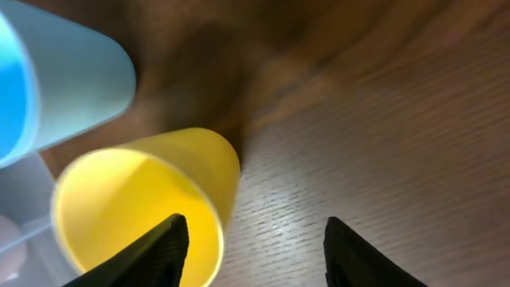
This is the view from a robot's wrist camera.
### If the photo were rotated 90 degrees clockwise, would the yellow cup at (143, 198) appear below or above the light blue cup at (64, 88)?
below

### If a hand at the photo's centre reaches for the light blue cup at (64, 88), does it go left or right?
left

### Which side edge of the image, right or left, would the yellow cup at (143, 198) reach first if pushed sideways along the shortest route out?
left

